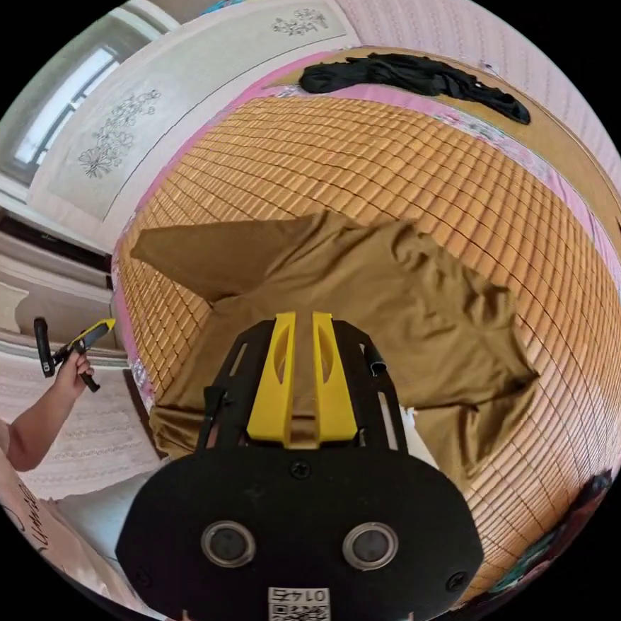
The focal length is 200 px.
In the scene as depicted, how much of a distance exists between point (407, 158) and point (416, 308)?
0.22 metres

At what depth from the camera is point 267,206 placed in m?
0.27

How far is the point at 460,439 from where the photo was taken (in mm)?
143

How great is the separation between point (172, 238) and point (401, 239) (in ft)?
1.35

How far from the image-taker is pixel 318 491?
38 millimetres

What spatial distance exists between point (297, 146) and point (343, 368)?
378mm

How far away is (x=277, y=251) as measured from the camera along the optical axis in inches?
9.46

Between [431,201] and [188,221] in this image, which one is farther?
[188,221]

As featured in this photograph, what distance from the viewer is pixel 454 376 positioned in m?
0.16

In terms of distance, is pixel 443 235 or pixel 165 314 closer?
pixel 443 235

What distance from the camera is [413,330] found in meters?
0.18

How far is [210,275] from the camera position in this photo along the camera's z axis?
271mm

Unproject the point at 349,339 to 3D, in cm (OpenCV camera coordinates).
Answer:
(1.9, 1.4, 9.3)

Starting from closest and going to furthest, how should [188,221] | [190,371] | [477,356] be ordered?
1. [477,356]
2. [190,371]
3. [188,221]

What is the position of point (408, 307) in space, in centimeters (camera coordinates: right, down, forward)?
(9.8, -0.3, 18.5)

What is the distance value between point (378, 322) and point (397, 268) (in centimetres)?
6.0

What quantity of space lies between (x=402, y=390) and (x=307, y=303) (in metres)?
0.13

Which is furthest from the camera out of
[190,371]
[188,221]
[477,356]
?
[188,221]

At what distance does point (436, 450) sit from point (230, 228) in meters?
0.39

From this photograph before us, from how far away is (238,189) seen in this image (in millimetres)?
304

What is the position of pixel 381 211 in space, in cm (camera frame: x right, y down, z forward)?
(8.7, -12.0, 21.5)

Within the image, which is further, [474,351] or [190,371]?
[190,371]

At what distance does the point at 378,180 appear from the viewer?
22.3cm
